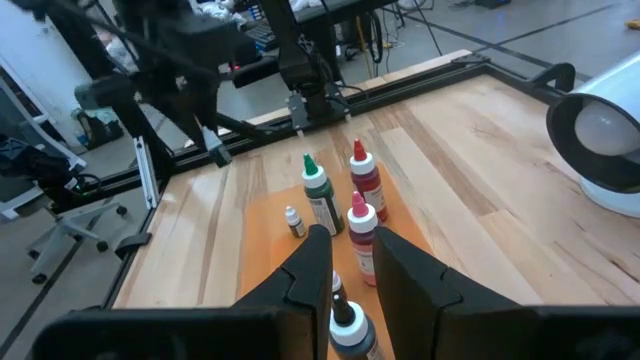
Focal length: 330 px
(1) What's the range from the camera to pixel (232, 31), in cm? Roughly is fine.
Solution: The estimated depth of pixel (232, 31) from the camera is 30cm.
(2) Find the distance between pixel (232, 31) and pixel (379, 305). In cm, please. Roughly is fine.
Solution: As the crow flies, pixel (232, 31) to pixel (379, 305) is 31cm.
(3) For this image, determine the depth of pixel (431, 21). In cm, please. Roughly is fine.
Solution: The range from the camera to pixel (431, 21) is 424cm.
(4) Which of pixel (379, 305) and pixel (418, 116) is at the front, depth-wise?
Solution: Of pixel (379, 305) and pixel (418, 116), the lower depth value goes to pixel (379, 305).
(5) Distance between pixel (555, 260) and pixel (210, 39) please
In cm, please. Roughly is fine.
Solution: The distance of pixel (555, 260) from pixel (210, 39) is about 39cm.
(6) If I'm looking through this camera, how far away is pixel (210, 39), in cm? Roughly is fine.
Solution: Relative to the camera, pixel (210, 39) sits at a depth of 29cm.
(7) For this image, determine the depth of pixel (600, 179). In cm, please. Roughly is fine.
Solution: From the look of it, pixel (600, 179) is 32cm from the camera.
